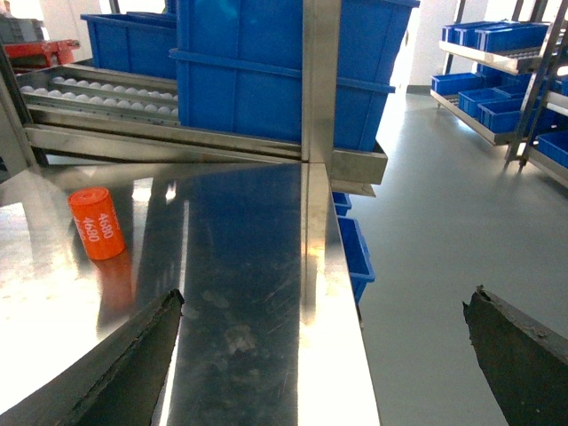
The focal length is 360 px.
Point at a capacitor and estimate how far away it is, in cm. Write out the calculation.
Location: (96, 224)
Endpoints: (86, 188), (109, 258)
Size in pixels = √((109 − 86)² + (258 − 188)²) = 74 px
True size ≈ 9.3 cm
Depth = focal length × true size / size in pixels = 360 × 9.3 / 74 = 45.2 cm
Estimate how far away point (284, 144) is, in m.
0.791
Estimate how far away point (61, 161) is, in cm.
79.5
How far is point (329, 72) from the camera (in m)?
0.656
